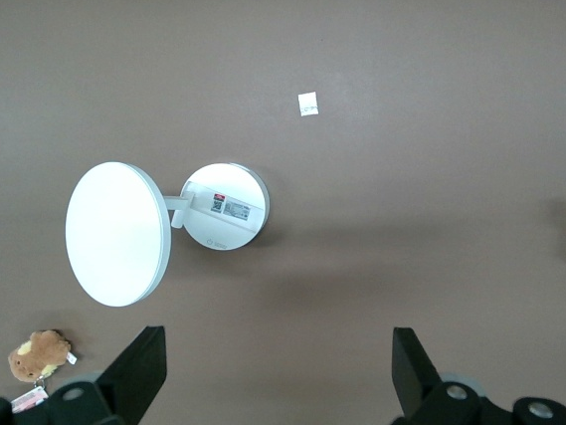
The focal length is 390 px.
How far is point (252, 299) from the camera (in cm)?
55.9
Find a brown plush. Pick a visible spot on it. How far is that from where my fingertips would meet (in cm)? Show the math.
Where the fingertips would meet: at (280, 336), depth: about 16.4 cm
Brown plush: at (35, 360), depth: about 55.2 cm
Forward = object depth - fingertip depth = 55.2 - 16.4 = 38.8 cm
Right of the fingertips: about -37.8 cm
Down from the fingertips: about 18.4 cm
Distance = sqrt(forward^2 + right^2 + down^2) = sqrt(38.8^2 + (-37.8)^2 + 18.4^2) = 57.2 cm
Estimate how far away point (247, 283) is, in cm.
55.7
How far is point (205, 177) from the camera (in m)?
0.516
